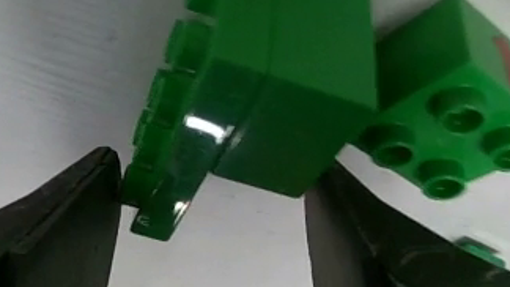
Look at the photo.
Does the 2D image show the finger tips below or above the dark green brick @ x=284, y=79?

below

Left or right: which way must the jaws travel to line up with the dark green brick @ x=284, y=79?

right

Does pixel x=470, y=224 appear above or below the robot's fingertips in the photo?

below

